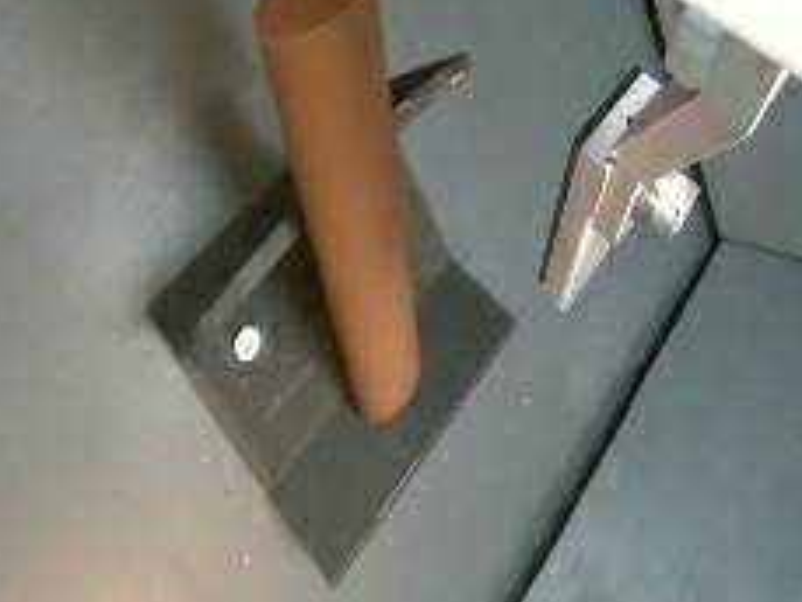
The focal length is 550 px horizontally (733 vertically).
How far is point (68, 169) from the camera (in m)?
0.192
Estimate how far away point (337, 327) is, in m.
0.198
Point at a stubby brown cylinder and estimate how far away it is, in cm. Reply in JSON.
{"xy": [320, 26], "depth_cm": 12.4}
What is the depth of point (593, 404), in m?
0.350
